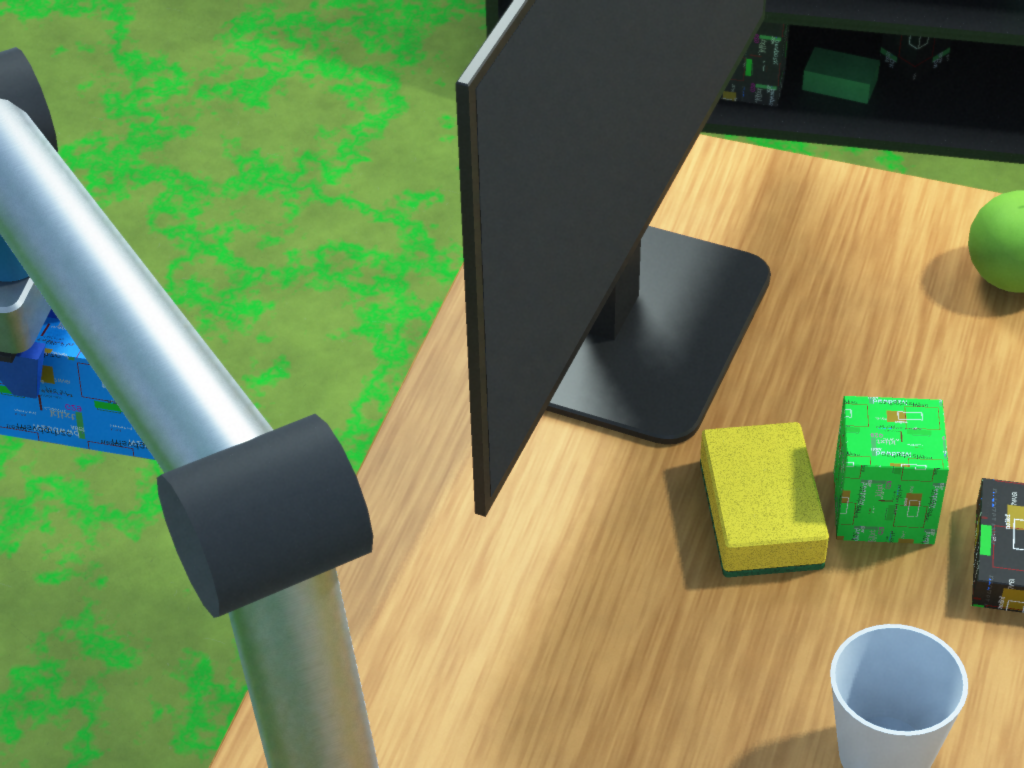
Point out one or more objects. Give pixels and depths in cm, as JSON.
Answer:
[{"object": "monitor", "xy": [579, 214], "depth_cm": 148.2}, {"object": "cup", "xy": [895, 696], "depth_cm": 145.3}]

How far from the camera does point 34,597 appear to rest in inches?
93.41

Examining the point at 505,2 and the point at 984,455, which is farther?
the point at 505,2

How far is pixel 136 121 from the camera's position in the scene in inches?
115.46

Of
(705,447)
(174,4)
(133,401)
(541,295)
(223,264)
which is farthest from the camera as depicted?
(174,4)

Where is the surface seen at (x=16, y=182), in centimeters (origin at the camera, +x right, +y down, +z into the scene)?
(-29.3, -11.9, 128.8)

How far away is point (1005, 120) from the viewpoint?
113.31 inches

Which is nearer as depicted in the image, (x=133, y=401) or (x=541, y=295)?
(x=133, y=401)

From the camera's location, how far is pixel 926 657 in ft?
4.664

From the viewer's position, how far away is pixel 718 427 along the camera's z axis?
1.656 metres

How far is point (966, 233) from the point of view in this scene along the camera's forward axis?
180.2cm

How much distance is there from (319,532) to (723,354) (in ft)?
2.359

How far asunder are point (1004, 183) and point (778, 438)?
1.329 m

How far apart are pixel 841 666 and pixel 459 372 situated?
43.1 centimetres

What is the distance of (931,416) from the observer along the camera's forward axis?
1.548 metres

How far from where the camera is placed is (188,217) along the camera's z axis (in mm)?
2797

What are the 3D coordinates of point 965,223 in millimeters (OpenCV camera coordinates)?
(376, -133, 1810)

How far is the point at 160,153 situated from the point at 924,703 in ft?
5.585
